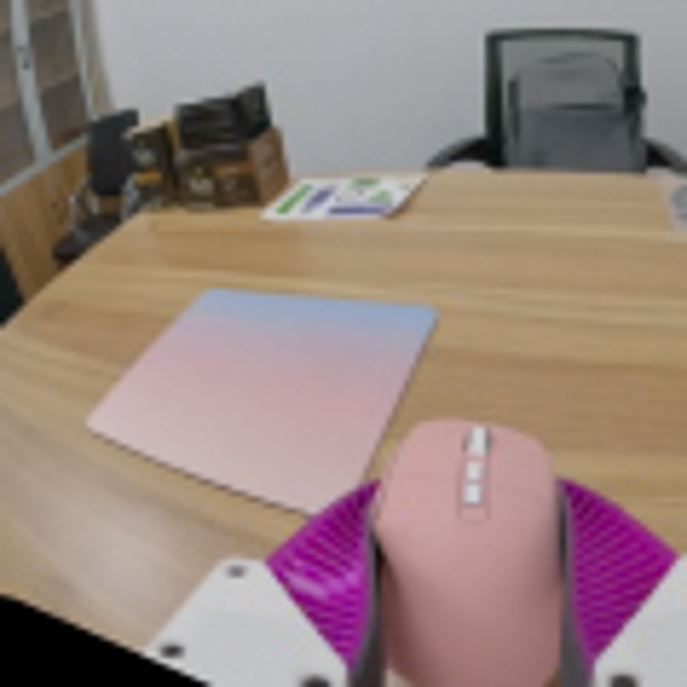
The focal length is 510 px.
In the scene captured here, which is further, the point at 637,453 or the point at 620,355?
the point at 620,355

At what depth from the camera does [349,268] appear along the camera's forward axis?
0.510 metres

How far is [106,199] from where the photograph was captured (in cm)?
232.1

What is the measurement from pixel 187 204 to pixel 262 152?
165 millimetres

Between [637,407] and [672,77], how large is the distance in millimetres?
1539

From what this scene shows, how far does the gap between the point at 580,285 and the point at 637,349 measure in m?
0.096

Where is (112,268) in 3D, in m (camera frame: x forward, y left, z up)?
(0.670, 0.341, 0.096)

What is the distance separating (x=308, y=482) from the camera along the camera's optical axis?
0.304 metres

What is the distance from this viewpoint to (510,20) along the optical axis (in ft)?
4.400

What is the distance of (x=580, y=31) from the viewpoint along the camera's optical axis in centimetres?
104.2

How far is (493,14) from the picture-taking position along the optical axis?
1.353 meters

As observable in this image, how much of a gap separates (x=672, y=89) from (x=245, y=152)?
4.664 ft

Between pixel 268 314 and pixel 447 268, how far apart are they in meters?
0.175

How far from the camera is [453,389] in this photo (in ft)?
1.120

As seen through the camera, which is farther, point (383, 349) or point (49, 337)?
point (49, 337)

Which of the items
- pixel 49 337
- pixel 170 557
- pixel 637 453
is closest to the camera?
pixel 637 453

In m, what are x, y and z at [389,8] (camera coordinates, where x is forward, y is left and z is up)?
(1.486, -0.103, 1.159)

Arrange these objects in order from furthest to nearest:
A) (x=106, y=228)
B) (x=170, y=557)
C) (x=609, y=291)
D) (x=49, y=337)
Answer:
(x=106, y=228), (x=49, y=337), (x=609, y=291), (x=170, y=557)

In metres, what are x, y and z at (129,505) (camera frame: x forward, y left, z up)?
(0.320, 0.157, -0.115)

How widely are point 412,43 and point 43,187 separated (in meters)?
1.826

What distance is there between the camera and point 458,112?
1.623 meters

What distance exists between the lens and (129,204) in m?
2.097
